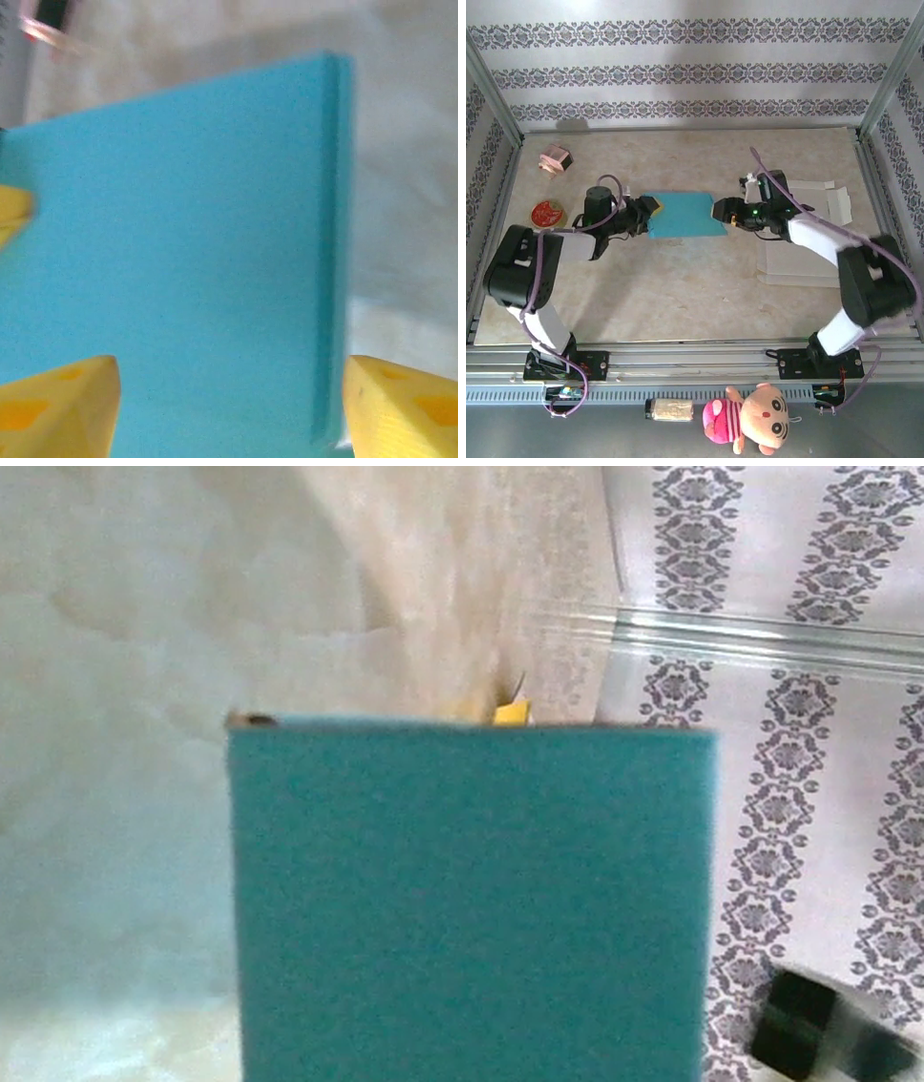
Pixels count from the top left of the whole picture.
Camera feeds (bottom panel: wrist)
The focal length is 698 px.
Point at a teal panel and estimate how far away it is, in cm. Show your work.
Position in the image: (469, 1012)
Edges: (241, 1006), (701, 1006)
Apparent size = 701 - 241 = 460 px
True size ~ 3.3 cm
Distance = focal length * true size / apparent size = 698 * 3.3 / 460 = 5.0 cm
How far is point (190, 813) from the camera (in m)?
0.18
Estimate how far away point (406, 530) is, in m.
0.26
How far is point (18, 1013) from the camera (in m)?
0.14
